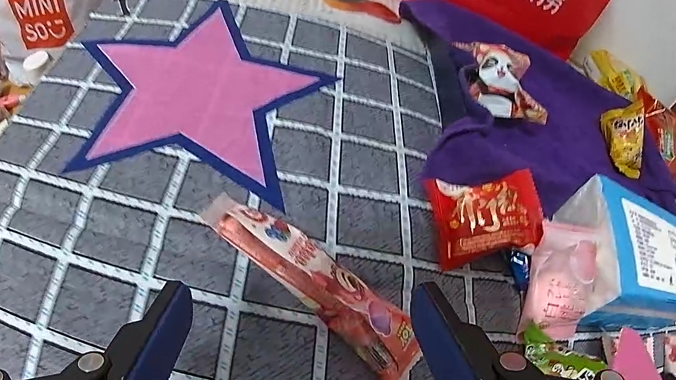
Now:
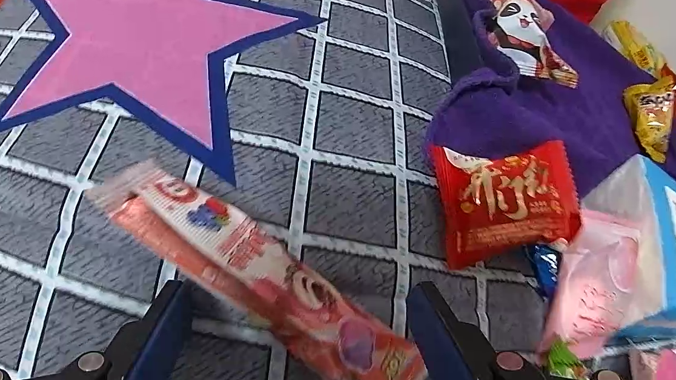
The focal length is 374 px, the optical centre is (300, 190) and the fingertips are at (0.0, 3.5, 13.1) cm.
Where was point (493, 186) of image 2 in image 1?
[473, 207]
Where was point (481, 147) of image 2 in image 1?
[464, 178]
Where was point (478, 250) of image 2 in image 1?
[464, 255]
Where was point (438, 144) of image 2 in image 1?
[432, 178]
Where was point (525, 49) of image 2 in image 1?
[502, 95]
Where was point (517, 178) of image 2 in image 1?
[492, 200]
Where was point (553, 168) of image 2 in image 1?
[521, 191]
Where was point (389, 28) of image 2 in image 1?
[392, 83]
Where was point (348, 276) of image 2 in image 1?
[369, 275]
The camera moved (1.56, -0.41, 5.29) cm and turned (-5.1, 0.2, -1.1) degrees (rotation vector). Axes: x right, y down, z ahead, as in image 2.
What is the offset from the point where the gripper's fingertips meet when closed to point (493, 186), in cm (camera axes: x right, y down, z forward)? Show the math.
Match in image 1: (473, 207)
Lens distortion: noticeable, but triangulation still works here
With the camera's turn undone = (473, 207) rotated by (5.1, -0.2, 1.1) degrees = (471, 177)
Disparity in x = 471 - 493 = -22 px
Pixels from centre = 471 - 300 = 171 px
Depth = (focal length × move right - pixels from centre × move ahead) / disparity = (374 × 1.56 - 171 × 5.29) / (-22) = (583.44 - 904.59) / (-22) = -321.15 / (-22) = 14.6 cm
Right of the camera ≈ 8.3 cm
Down from the camera ≈ -0.2 cm
From the fingertips = (right, down, depth) - fingertips = (8.3, -0.2, 14.6) - (0.0, 3.5, 13.1) = (8.3, -3.7, 1.5) cm
Between the fingers? no
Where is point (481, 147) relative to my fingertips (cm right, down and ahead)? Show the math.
Match in image 1: (464, 178)
Lens distortion: too large to triangulate
Estimated depth ≈ 16.0 cm
Right of the camera ≈ 8.5 cm
Down from the camera ≈ -2.0 cm
From the fingertips = (right, down, depth) - fingertips = (8.5, -2.0, 16.0) - (0.0, 3.5, 13.1) = (8.5, -5.5, 2.9) cm
Between the fingers? no
